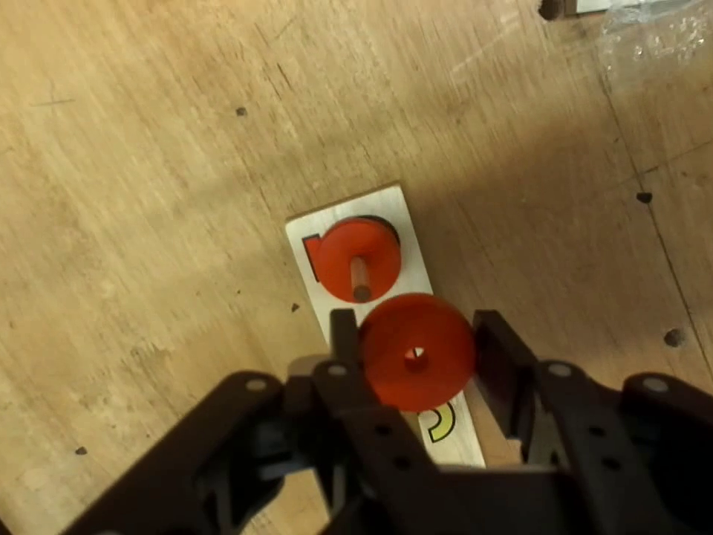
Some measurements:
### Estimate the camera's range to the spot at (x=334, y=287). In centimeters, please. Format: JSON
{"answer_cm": 24.3}

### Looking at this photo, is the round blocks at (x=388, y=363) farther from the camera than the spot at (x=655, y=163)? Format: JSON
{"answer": false}

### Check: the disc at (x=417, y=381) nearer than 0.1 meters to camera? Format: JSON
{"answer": false}

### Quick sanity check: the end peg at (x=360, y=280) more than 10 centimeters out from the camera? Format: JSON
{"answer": true}

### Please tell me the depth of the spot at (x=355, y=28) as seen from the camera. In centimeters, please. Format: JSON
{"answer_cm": 22.6}

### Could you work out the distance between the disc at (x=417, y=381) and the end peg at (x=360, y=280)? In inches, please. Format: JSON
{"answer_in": 2.7}

